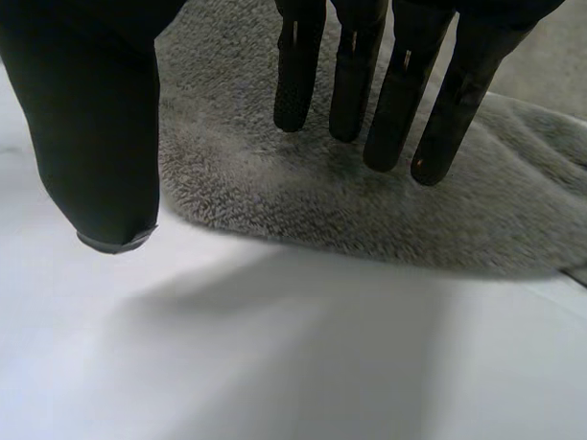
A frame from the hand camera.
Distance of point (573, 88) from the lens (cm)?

Depth: 56.6 centimetres.

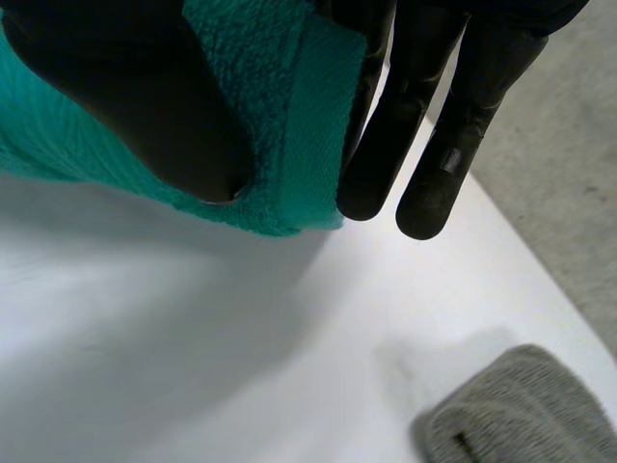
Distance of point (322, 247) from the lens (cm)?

Depth: 28.6 centimetres.

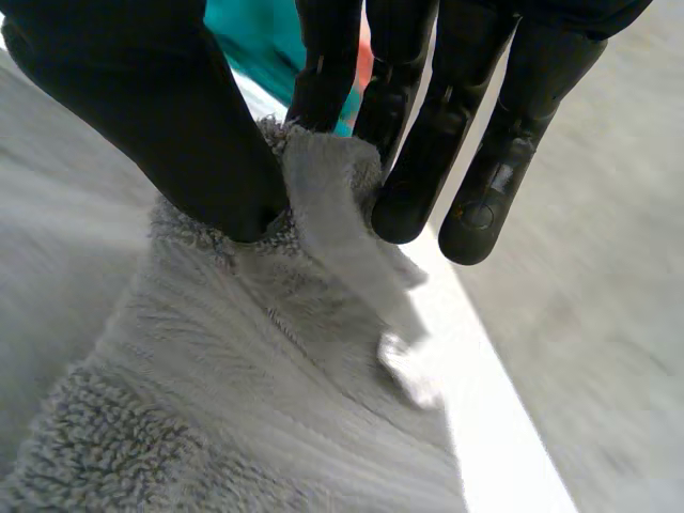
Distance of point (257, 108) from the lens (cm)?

Depth: 47.2 centimetres.

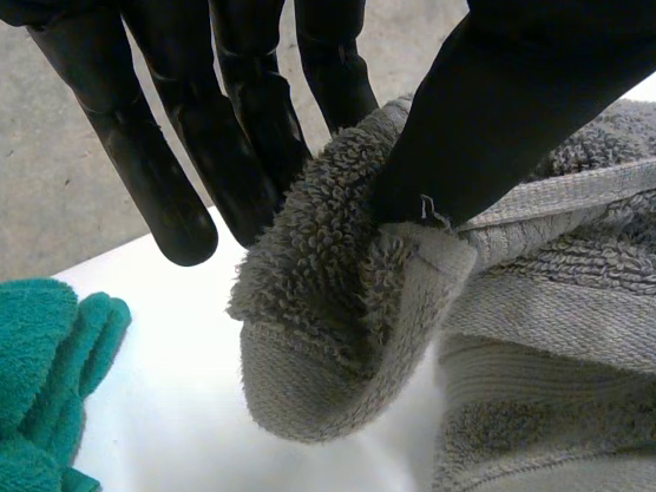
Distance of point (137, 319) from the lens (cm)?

Depth: 38.7 centimetres.

